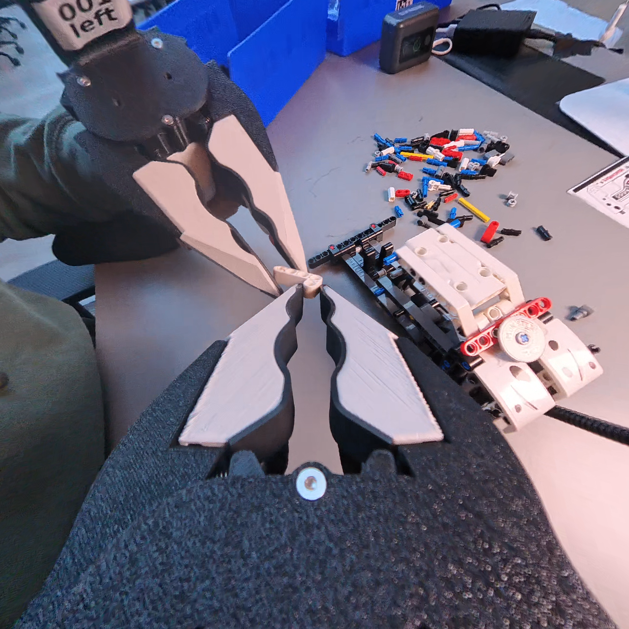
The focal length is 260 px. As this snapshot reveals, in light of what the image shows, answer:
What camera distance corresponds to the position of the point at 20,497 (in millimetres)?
140

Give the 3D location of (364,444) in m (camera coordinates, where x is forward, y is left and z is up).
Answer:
(0.069, -0.013, -0.034)

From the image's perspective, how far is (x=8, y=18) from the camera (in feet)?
11.223

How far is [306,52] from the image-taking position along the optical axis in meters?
0.417

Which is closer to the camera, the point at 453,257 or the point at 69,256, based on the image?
the point at 453,257

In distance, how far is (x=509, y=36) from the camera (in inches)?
15.44

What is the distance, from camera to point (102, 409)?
7.96 inches

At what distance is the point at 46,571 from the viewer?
0.139 metres

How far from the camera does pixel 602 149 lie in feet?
0.957

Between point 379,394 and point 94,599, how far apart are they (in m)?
0.065

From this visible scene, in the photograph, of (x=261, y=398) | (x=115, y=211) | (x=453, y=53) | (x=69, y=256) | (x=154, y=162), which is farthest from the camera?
(x=453, y=53)

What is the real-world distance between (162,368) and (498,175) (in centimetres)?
40.5

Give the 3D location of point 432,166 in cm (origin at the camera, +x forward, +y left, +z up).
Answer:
(31.7, -14.2, 17.8)

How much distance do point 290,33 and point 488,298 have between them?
46.1cm

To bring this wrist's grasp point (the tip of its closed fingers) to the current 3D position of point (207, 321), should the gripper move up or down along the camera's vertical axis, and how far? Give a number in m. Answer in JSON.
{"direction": "down", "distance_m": 0.021}

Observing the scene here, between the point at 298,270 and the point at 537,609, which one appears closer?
the point at 537,609

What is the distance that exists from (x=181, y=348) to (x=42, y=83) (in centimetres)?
405.4

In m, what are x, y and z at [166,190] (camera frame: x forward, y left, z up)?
(0.144, 0.081, 0.067)

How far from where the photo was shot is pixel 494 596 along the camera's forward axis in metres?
0.039

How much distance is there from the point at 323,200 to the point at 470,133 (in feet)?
0.667

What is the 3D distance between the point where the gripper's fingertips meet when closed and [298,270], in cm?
1.7

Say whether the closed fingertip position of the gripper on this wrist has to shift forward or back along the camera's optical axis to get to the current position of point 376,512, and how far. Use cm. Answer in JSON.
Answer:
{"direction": "back", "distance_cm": 10.5}

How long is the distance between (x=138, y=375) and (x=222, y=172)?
0.196m

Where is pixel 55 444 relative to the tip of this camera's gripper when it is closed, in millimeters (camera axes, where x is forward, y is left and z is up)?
(12, 161, -95)

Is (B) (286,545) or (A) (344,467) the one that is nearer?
(B) (286,545)

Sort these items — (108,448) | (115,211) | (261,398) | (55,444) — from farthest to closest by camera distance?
(115,211)
(108,448)
(55,444)
(261,398)

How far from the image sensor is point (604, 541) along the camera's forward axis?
0.153m
